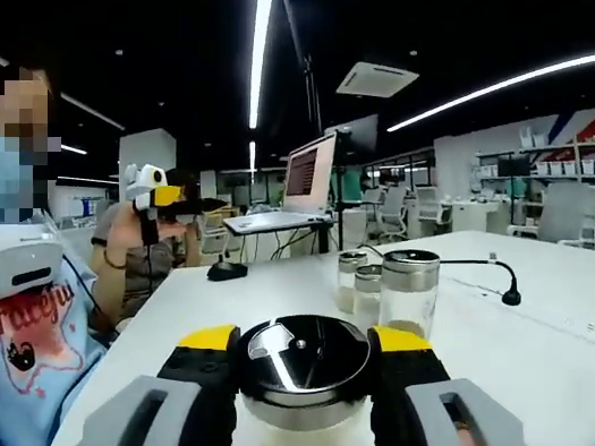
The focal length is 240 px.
1. From this vantage point, how far off is the seasoning bottle at pixel (302, 403), in centimetres? A rough figure will do. Leave out the unit.
7
2. Estimate the camera's range to the spot at pixel (507, 219). [centimetres] A rough figure will do. Leave out the unit.
280
3. distance from camera to the black mouse at pixel (227, 271), in centimetres? A rough figure will do. Leave out the unit.
54
4. How far away does the open laptop at pixel (291, 194) sit from the point where this was shot, in centimetres? A rough figure will do. Leave out the unit.
88
5. what is distance between the seasoning bottle at pixel (302, 403) and the spot at pixel (339, 285)
[centimetres] A rough figure will do. Leave out the unit.
30
6. Compared with the spot at pixel (229, 91), is the spot at pixel (339, 285) farther from the camera?
nope
7. For the log: distance between the black mouse at pixel (227, 271) and the open laptop at pixel (291, 194), in centimetres? A rough figure will do. Leave out the unit.
43
8. I'd like to know which is nearer the camera: the spot at pixel (256, 375) or the spot at pixel (342, 86).
spot at pixel (256, 375)
